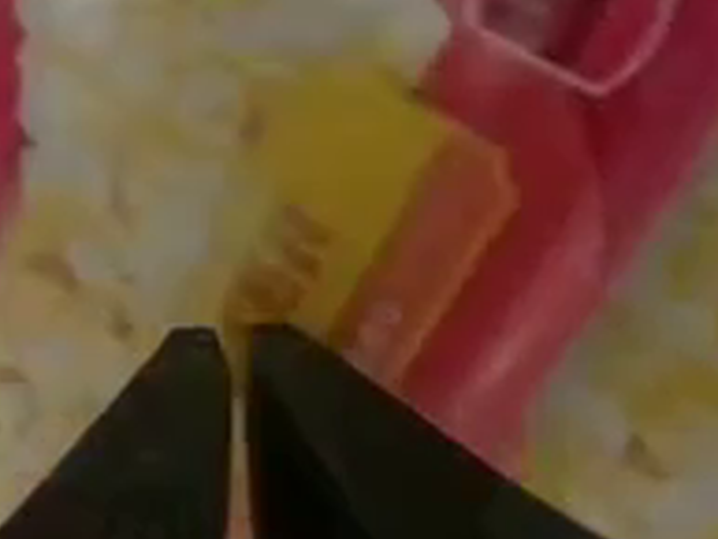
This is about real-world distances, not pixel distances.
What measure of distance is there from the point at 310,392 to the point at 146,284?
0.082ft

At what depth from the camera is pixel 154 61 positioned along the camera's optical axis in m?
0.103

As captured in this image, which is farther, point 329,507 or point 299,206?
point 299,206

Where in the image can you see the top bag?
[146, 128]

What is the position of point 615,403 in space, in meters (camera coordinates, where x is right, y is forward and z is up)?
(0.020, 0.107, -0.011)

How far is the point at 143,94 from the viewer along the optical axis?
0.104 meters

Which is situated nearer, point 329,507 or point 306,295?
point 329,507

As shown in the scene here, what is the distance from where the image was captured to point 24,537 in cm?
6.5

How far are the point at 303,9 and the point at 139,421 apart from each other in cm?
3.8

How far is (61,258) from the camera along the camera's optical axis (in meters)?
0.110

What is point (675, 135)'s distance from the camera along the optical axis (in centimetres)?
9.9

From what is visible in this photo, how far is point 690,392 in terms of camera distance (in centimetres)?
10.6

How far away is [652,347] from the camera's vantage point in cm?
10.5

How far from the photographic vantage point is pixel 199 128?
4.09 inches

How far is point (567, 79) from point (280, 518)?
4.0 centimetres

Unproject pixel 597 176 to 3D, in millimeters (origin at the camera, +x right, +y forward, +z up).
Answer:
(18, 100, 8)
